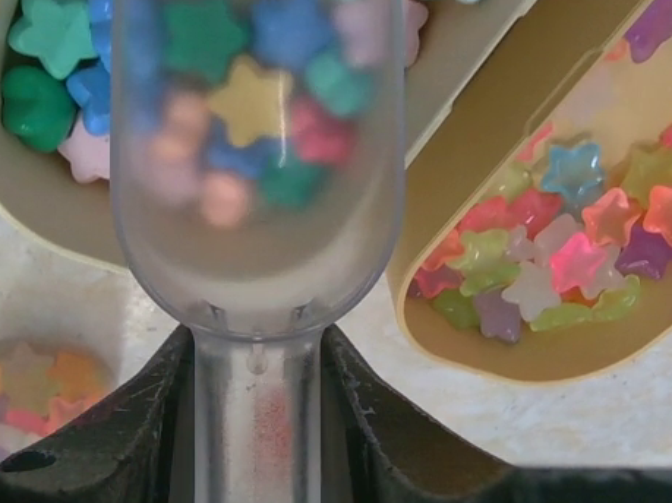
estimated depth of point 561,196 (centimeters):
21.8
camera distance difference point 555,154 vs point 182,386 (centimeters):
10.7
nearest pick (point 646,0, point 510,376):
point 646,0
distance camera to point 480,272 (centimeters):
22.2
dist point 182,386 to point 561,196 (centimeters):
15.8
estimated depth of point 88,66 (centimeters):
15.8
